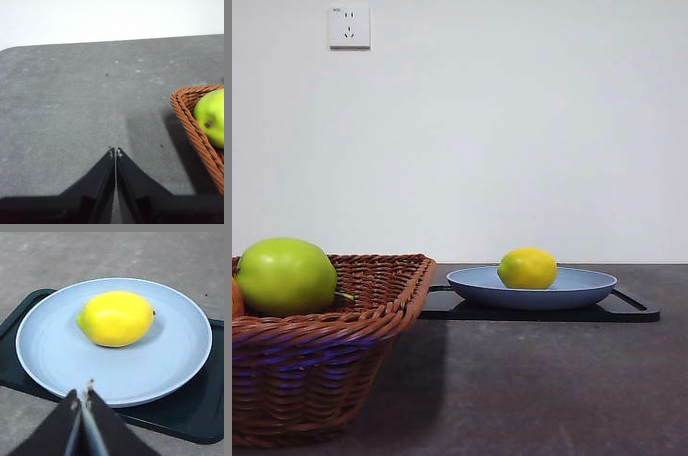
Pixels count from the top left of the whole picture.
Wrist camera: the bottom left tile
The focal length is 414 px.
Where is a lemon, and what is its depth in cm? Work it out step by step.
Position in the image: (117, 317)
Endpoints: (93, 341), (138, 295)
Size in pixels = √((138 - 93)² + (341 - 295)²) = 64 px
Physical size ≈ 6.5 cm
Distance = focal length · physical size / size in pixels = 414 · 6.5 / 64 = 42.0 cm
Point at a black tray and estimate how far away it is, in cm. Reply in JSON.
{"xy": [212, 409], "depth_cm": 36.7}
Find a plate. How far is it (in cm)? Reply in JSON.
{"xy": [168, 358], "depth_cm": 41.6}
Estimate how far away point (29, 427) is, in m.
0.376
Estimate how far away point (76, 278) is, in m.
0.566
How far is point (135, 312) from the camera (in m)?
0.408
